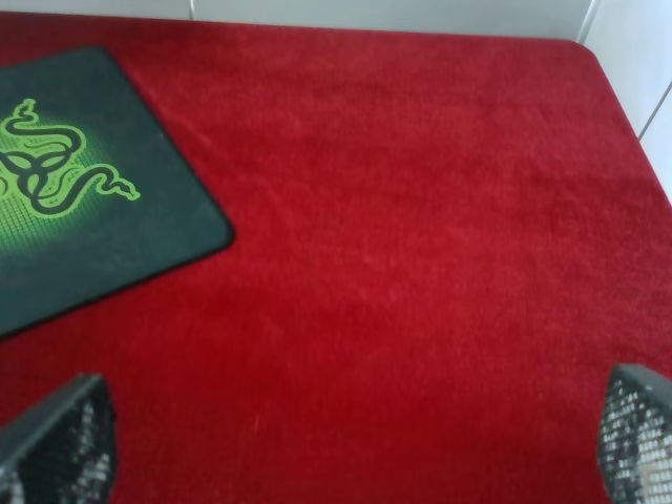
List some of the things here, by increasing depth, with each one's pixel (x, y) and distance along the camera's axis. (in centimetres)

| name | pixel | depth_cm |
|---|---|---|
| red carpet | [437, 272] | 46.0 |
| black mouse pad | [97, 201] | 47.4 |

